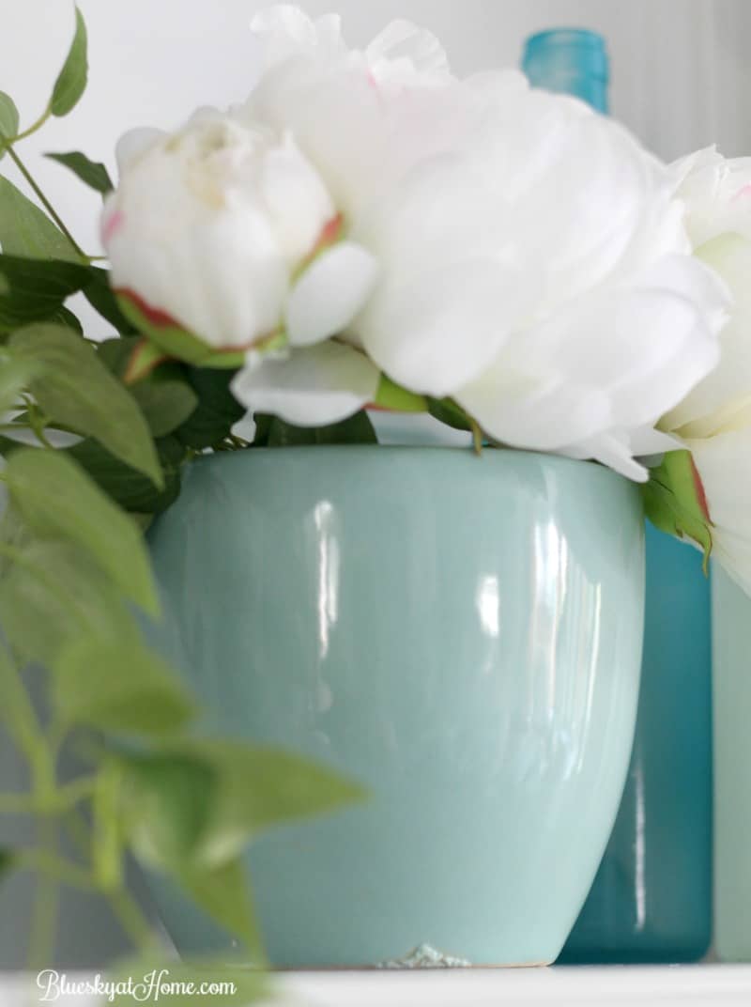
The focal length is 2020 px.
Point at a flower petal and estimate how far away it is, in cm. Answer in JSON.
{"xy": [309, 385], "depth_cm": 51.8}
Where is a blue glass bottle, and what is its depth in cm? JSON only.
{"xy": [671, 699], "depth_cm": 75.4}
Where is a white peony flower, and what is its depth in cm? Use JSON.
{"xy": [498, 243], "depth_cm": 50.7}
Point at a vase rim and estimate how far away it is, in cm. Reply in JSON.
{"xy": [420, 450], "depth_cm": 56.7}
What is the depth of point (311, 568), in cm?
55.9
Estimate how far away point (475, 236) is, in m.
0.506
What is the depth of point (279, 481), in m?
0.566
